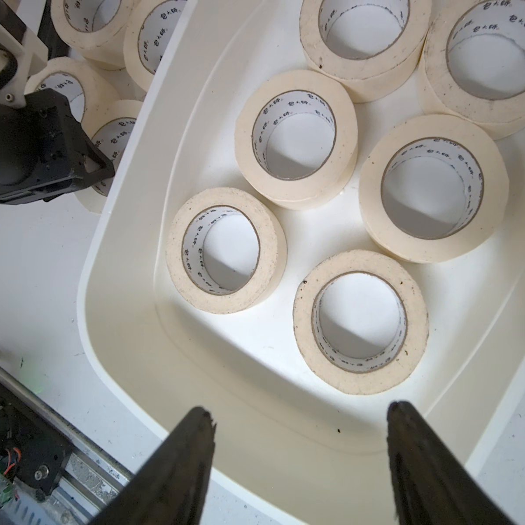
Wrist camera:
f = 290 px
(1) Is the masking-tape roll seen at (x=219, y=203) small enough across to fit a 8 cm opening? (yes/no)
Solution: No
